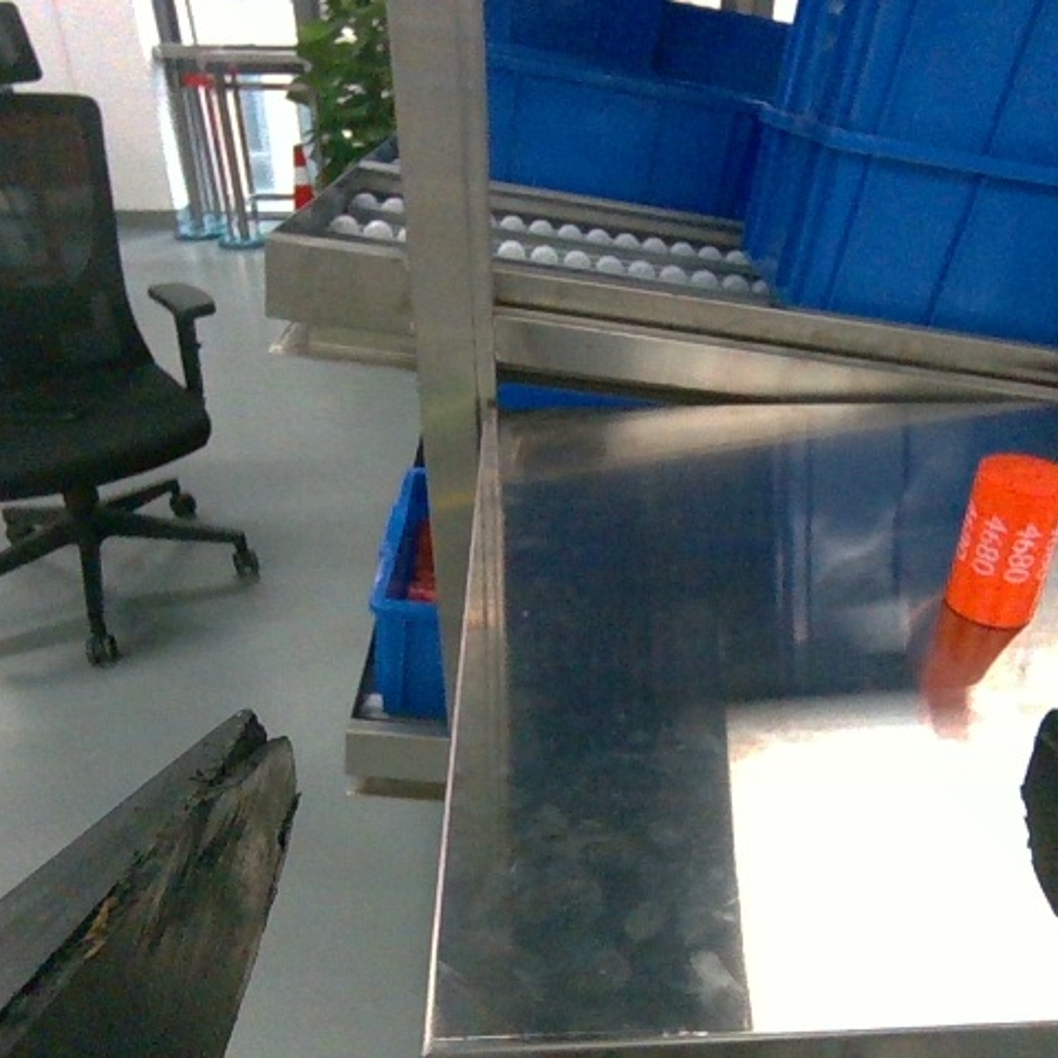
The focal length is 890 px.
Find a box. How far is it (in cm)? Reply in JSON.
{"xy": [408, 627], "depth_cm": 101.2}
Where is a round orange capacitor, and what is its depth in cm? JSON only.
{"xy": [1021, 497], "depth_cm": 44.2}
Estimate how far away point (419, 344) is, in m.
0.729
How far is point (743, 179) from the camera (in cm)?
122.9
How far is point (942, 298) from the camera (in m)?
0.834
